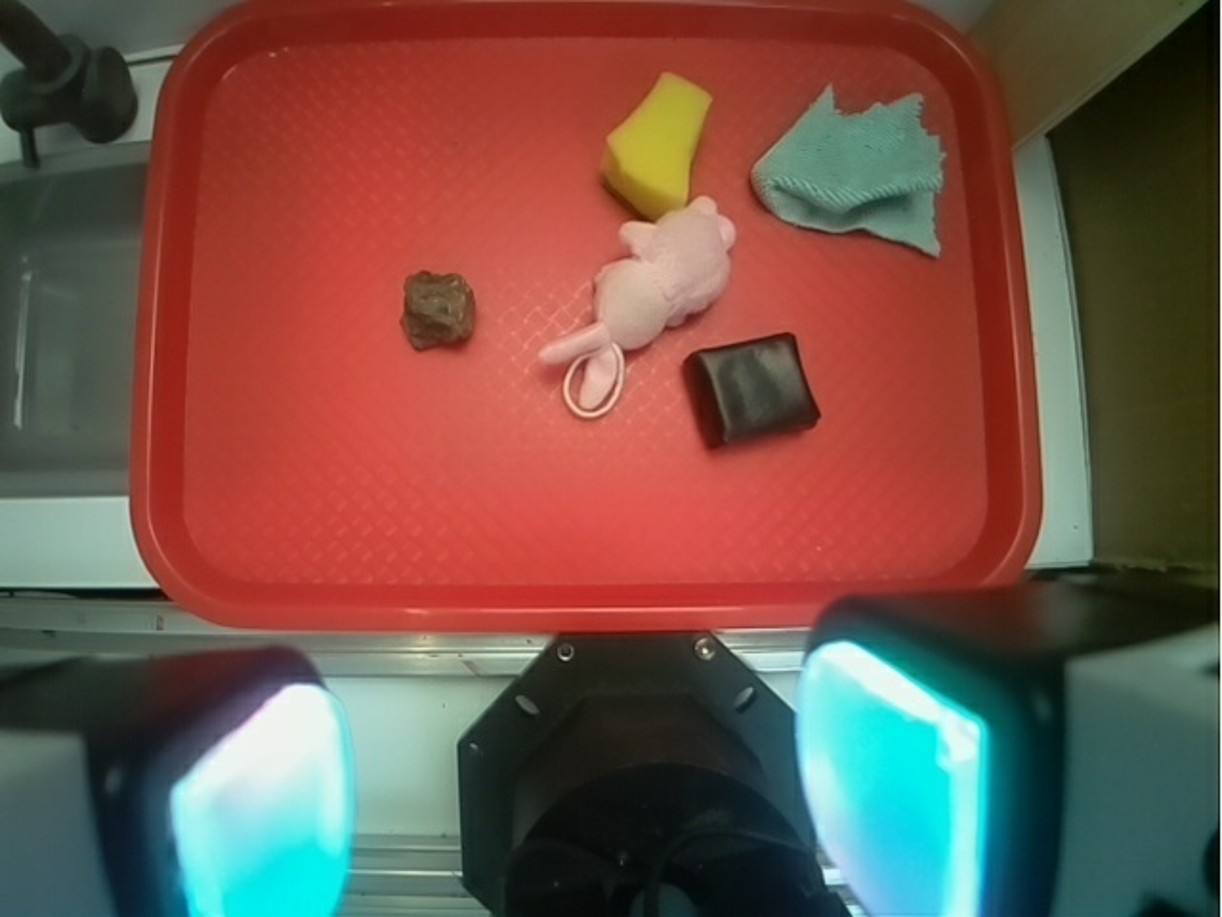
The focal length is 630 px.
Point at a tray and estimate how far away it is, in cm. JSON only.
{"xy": [323, 480], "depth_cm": 29.9}
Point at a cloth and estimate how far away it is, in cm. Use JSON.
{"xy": [854, 172], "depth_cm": 30.3}
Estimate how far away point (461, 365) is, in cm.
30.3
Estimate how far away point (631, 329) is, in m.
0.285
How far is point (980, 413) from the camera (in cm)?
30.4
